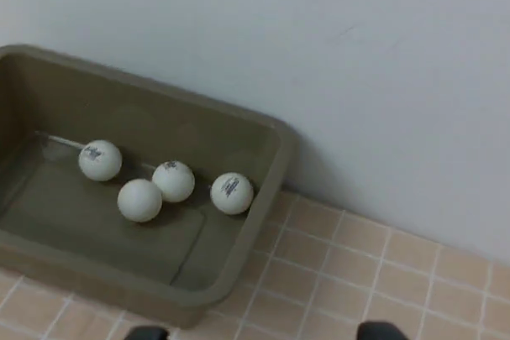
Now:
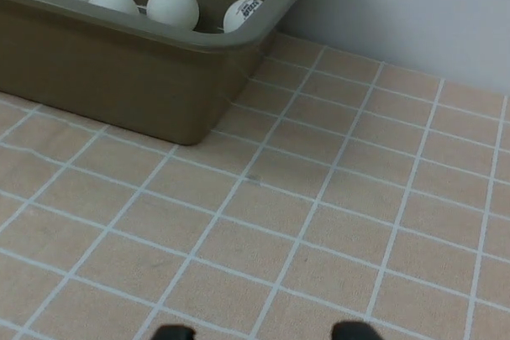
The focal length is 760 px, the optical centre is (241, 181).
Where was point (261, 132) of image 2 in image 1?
[242, 307]
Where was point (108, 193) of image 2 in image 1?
out of view
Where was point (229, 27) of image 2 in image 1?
[218, 199]
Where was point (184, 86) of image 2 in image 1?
[180, 309]
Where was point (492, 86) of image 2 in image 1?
[431, 234]
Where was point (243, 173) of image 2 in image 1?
out of view
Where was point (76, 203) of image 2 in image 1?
out of view
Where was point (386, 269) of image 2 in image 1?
out of view
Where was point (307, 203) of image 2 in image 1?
out of view
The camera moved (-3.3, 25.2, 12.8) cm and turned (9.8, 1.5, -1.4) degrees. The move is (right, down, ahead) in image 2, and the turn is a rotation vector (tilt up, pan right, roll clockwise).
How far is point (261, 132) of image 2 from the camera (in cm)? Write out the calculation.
Same point in image 1: (242, 307)
Lens distortion: small
Corrected for the turn = (242, 307) rotated by (-9.8, -1.5, 1.4) degrees = (217, 446)
Parallax in y = 446 − 132 = 314 px
Pixels from centre = 446 − 181 = 265 px
Depth = (focal length × move down − pixels from centre × move ahead) / parallax = (760 × 25.2 − 265 × 12.8) / 314 = (19152 − 3392) / 314 = 15760 / 314 = 50.2 cm
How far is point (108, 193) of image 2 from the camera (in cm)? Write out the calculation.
Same point in image 1: out of view, so can't triangulate
Estimated depth ≈ 43.3 cm
